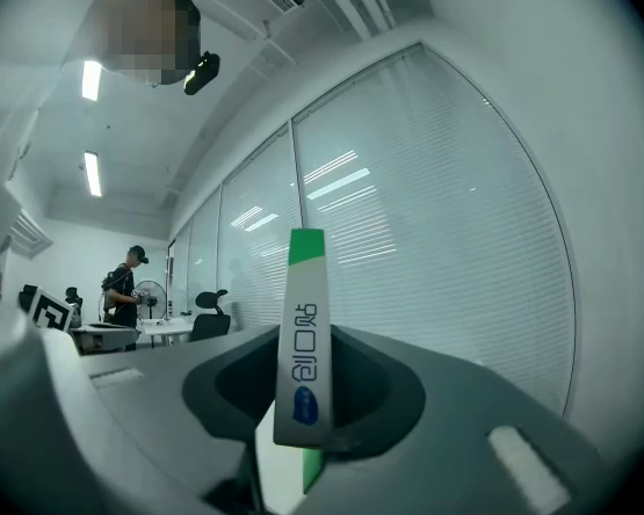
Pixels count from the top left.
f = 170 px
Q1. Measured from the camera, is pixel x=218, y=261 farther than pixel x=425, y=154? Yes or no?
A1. yes

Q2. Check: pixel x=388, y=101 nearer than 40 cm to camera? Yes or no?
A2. no

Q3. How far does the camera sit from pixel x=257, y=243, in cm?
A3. 116.2 cm.

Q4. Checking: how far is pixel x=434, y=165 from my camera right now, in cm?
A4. 58.7 cm or so.

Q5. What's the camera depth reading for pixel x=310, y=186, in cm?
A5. 92.7 cm or so.

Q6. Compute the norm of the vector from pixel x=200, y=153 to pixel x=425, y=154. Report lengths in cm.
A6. It's about 293.9 cm.

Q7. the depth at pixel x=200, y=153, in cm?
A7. Approximately 203.1 cm.

